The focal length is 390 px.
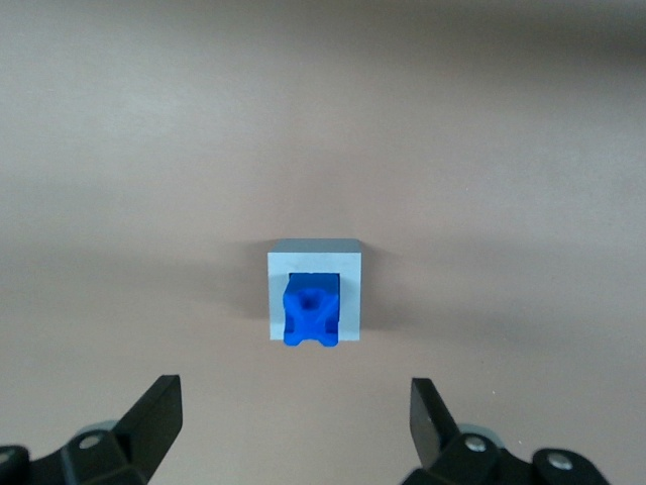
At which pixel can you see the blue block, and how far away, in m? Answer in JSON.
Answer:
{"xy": [310, 311], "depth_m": 0.314}

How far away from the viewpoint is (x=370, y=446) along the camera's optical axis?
1.642 ft

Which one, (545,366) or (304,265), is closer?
(304,265)

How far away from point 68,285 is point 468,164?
0.49m

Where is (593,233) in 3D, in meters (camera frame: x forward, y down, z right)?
(0.445, -0.011, 0.307)

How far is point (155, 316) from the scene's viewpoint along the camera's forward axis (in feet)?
1.55

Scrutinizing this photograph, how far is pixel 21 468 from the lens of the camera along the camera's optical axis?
0.309 ft

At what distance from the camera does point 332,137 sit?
0.43 meters

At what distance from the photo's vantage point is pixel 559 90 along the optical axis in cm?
41.8

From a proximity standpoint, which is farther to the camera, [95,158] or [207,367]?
[207,367]

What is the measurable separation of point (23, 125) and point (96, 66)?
0.11 m

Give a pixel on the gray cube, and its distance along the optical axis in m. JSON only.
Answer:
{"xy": [315, 262], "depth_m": 0.376}

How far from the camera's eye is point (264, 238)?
0.45 metres

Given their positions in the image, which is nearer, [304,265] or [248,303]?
[304,265]

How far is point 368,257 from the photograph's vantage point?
1.490 ft

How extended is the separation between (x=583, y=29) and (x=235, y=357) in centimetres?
53.6

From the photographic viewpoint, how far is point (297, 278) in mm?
363

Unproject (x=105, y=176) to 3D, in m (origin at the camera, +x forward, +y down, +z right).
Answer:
(0.441, -0.076, -0.254)

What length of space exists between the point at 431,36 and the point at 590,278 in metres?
0.33
